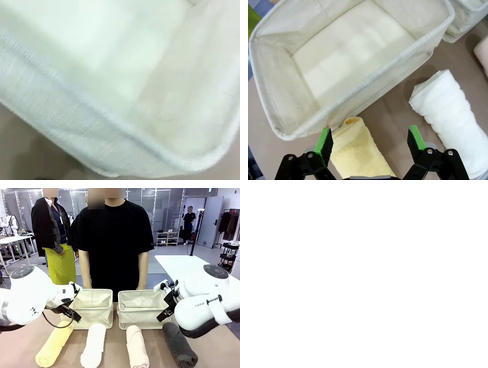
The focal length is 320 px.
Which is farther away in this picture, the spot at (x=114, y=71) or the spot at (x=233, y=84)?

the spot at (x=114, y=71)

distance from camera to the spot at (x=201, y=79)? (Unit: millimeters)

228 millimeters

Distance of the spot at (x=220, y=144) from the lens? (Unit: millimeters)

172 millimeters

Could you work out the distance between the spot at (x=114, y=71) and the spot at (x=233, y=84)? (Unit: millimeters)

120 millimeters

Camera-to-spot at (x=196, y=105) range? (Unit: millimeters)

214 millimeters

